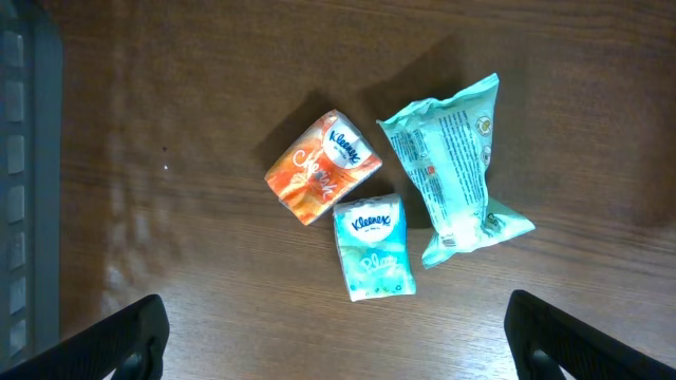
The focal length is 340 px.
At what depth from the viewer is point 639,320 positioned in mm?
280

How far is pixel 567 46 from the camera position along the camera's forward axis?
0.247 meters

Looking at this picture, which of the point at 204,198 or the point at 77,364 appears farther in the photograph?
the point at 204,198

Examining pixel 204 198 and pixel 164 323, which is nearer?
pixel 164 323

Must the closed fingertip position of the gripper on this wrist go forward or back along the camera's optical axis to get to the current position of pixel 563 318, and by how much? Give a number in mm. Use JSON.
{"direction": "back", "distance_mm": 21}

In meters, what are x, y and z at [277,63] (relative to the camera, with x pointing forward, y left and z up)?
(0.265, 0.048, 0.098)

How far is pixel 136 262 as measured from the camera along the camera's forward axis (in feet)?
1.003

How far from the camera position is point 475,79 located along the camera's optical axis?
0.255m

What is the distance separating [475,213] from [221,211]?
201mm

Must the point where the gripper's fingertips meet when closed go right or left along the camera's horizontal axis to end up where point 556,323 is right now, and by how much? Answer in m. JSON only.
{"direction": "right", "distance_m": 0.048}

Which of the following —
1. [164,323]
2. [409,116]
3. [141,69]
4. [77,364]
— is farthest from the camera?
[141,69]

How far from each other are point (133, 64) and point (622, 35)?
1.211 ft

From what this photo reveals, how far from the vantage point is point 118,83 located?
0.909ft

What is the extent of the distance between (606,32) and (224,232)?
0.330 meters

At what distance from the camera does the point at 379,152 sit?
27.1cm

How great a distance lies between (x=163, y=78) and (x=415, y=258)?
0.252 metres

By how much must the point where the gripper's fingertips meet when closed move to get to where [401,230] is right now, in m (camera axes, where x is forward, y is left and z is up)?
(0.155, -0.046, 0.005)

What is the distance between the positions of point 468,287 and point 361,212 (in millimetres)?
118

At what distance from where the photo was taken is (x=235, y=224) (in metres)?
0.292

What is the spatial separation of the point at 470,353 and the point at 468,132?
0.201m

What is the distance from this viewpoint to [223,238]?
0.968 feet

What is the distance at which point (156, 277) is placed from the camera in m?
0.307

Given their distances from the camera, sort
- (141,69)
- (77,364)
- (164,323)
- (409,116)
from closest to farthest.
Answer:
(77,364), (164,323), (409,116), (141,69)

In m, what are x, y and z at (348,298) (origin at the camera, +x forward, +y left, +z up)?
(0.297, -0.007, -0.093)

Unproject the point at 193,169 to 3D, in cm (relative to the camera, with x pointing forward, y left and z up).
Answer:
(28.6, 12.2, 1.8)

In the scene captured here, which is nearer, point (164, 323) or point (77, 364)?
point (77, 364)

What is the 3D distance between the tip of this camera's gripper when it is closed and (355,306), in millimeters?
214
